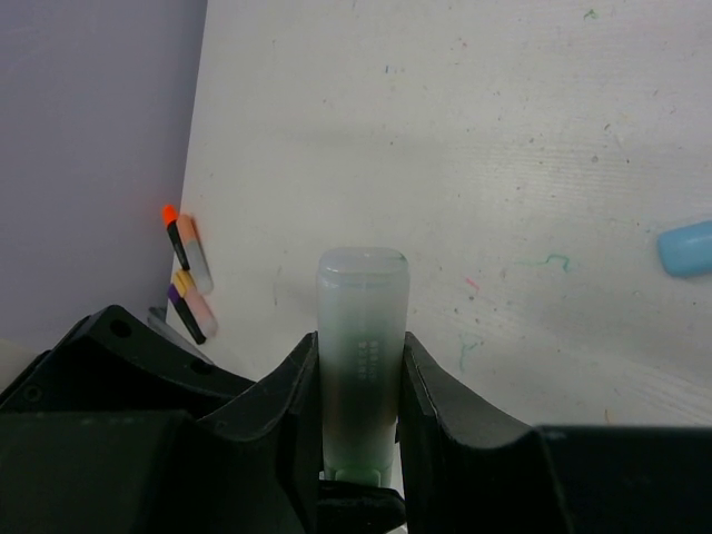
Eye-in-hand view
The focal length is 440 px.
Query: Depth reading at the surface at <83, 180> (cm)? A rough figure will do. Reply in plain English.
Result: Looking through the camera, the surface at <83, 180> is about 58 centimetres away.
Query: How much further from the camera does the surface at <513, 210> appear to be than the surface at <408, 507> (cm)? A rough figure will do. Reply in plain English.
Result: The depth of the surface at <513, 210> exceeds that of the surface at <408, 507> by 19 centimetres.
Query: Is distance camera to the surface at <660, 107> smaller than 10 centimetres? Reply YES or NO.
Result: NO.
Query: How far back from the lens is the surface at <413, 296> (cm)? A rough figure will do. Reply in plain English.
Result: The distance between the lens and the surface at <413, 296> is 34 centimetres.
Query: What's the camera depth reading for the surface at <282, 345> (cm)? A rough figure will do. Reply in plain English.
Result: The camera sees the surface at <282, 345> at a depth of 46 centimetres.
